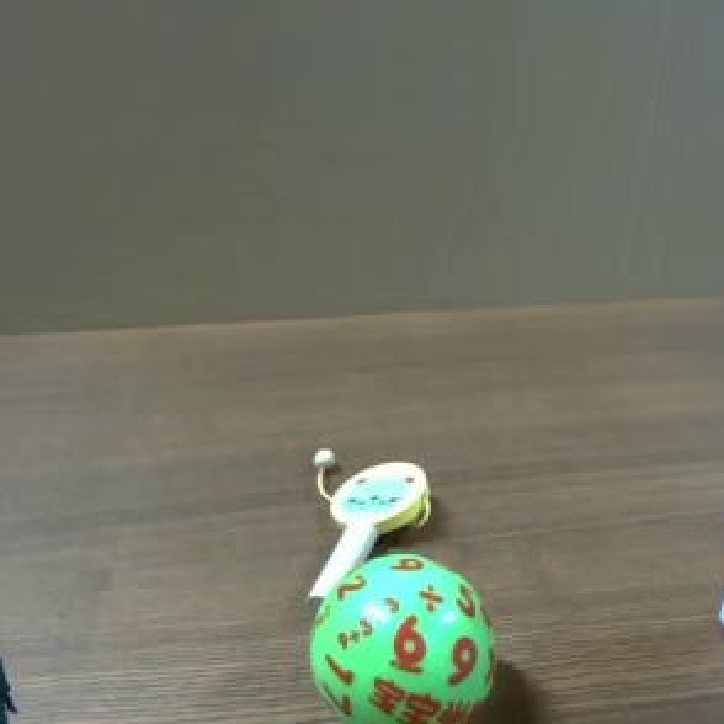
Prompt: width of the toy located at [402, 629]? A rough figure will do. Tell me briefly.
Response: Something like 6 cm.

